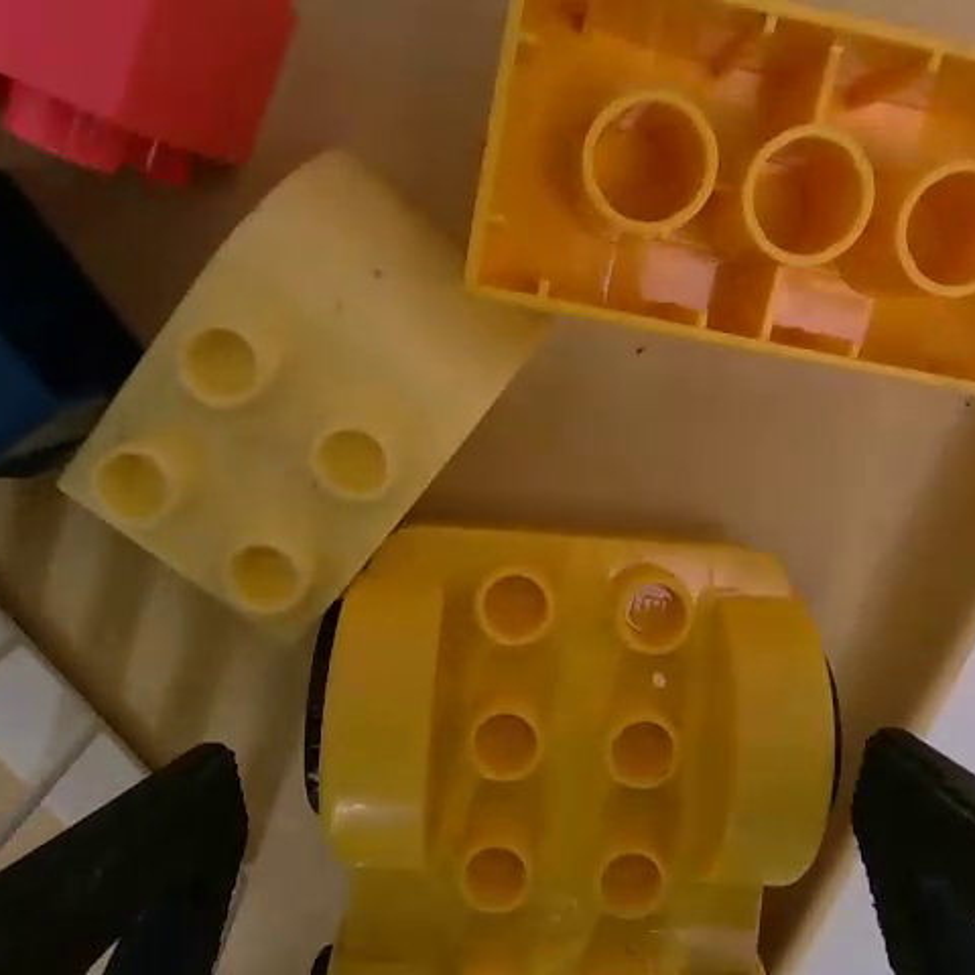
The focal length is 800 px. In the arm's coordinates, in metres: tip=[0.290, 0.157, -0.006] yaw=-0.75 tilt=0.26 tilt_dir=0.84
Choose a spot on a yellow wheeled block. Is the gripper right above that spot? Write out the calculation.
Yellow wheeled block: at (569, 693)
Spot straight below the gripper: (549, 783)
Error right in the picture ≈ 0.002 m
Error up in the picture ≈ 0.013 m
Picture right, in the arm's axes = (cos(yaw), sin(yaw)) = (cos(-0.75), sin(-0.75)) = (0.732, -0.682)
Picture up, in the arm's axes = (-sin(yaw), cos(yaw)) = (0.682, 0.732)
Move = error right × picture right + error up × picture up = 0.002 × (0.732, -0.682) + 0.013 × (0.682, 0.732) = (0.010, 0.008) m
Target = tip + move = (0.290, 0.157) + (0.010, 0.008) = (0.300, 0.165) m
Length of the move = √(0.010² + 0.008²) = 0.013 m
Lined up (within 0.02 m)? 0.013 < 0.02, so yes
